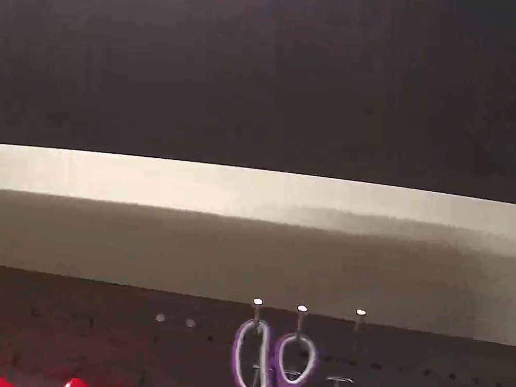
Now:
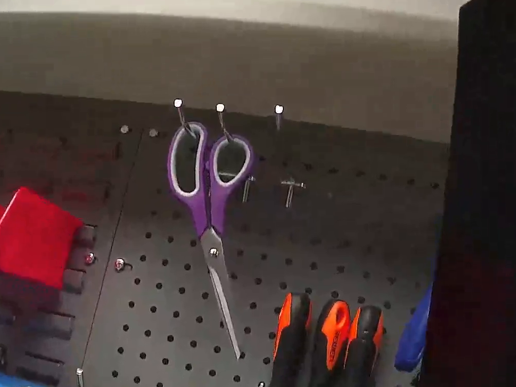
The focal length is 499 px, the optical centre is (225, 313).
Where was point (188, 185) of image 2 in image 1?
[254, 382]
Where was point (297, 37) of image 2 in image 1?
[310, 238]
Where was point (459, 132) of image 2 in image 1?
out of view
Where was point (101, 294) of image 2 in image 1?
out of view
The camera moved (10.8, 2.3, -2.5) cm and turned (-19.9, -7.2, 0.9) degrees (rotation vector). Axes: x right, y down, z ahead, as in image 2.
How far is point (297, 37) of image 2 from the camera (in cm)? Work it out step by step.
In image 1: (310, 238)
Lens distortion: too large to triangulate
Depth by eye ≈ 64.4 cm
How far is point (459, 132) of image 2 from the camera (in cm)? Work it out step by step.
In image 1: out of view, so can't triangulate
Depth by eye ≈ 29.7 cm
